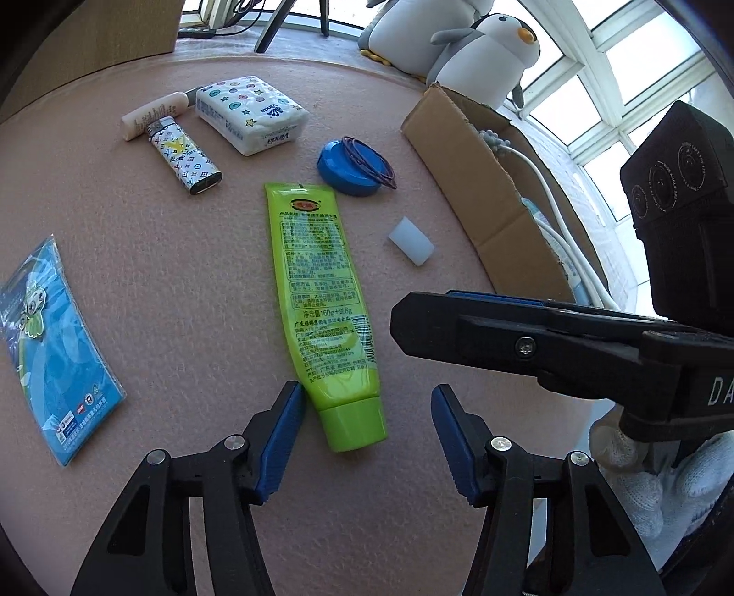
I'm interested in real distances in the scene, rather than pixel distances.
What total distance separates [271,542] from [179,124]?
0.265 meters

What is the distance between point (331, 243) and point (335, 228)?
0.040 feet

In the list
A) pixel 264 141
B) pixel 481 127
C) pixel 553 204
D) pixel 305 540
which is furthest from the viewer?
pixel 481 127

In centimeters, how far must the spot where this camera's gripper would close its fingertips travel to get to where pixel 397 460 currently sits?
4.6

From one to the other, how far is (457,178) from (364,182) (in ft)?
0.292

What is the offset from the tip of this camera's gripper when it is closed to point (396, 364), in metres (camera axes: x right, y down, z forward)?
(0.016, -0.006, 0.023)

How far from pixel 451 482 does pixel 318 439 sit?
3.42 inches

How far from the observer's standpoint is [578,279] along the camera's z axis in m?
0.245

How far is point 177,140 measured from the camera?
123 millimetres

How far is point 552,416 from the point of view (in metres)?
0.207

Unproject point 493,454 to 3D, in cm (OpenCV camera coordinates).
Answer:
(3.6, 4.1, 6.8)

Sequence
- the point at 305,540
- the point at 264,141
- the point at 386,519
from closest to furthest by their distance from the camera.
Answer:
1. the point at 305,540
2. the point at 386,519
3. the point at 264,141

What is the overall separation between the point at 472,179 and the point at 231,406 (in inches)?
8.85

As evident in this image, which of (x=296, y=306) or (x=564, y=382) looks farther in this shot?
(x=296, y=306)

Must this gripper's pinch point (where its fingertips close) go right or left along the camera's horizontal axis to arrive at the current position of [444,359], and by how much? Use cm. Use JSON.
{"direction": "right", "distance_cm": 2.2}

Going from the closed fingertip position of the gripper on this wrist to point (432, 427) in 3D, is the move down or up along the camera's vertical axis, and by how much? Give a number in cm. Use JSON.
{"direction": "down", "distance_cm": 3.1}

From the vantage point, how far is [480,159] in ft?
0.601

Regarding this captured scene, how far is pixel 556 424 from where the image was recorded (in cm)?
20.7

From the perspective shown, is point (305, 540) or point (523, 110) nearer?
point (305, 540)

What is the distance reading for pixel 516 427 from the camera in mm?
181

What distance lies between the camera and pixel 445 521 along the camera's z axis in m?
0.131

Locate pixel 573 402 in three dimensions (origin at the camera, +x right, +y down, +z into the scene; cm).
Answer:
(21.9, 9.6, 23.3)

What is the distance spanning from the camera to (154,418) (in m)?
0.090

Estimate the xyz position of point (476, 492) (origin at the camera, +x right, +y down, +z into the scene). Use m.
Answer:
(0.029, 0.048, 0.061)

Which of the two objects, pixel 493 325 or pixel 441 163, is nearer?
pixel 493 325

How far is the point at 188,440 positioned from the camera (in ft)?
0.309

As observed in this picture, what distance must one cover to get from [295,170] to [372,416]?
0.516 feet
